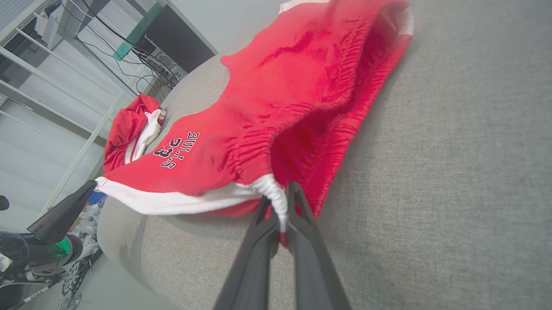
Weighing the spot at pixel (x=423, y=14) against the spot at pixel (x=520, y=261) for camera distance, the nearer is the spot at pixel (x=520, y=261).
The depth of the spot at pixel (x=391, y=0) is 16.4 centimetres.
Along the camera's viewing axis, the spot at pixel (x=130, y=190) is 24.2 centimetres out.
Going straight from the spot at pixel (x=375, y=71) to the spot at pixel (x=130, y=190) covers 26.2 centimetres.
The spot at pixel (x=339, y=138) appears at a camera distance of 14.8 centimetres.
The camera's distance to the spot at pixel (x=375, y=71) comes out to 16.6 centimetres.
